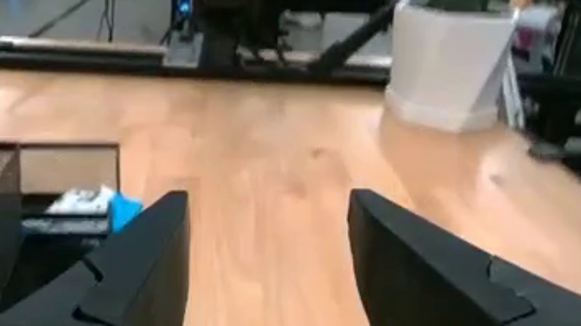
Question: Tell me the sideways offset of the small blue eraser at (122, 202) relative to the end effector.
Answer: 8.0 centimetres to the left

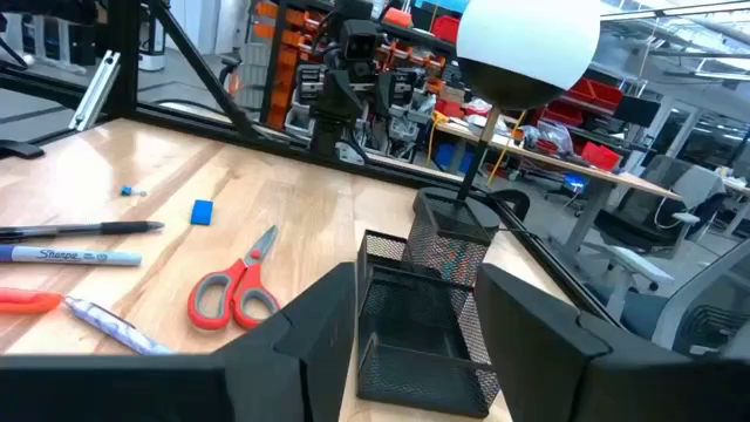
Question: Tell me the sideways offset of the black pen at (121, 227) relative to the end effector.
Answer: 26.1 centimetres to the left

